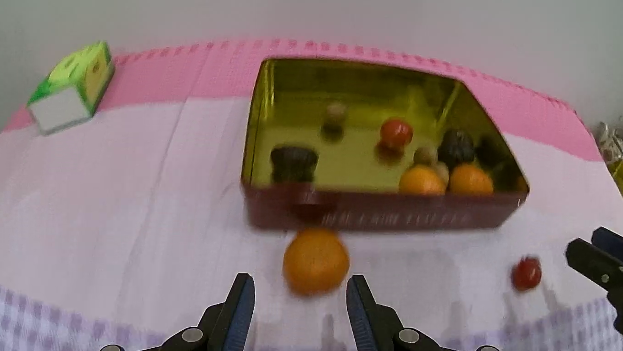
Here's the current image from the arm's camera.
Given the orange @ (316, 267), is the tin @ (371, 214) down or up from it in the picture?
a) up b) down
a
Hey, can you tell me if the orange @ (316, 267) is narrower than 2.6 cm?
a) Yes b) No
b
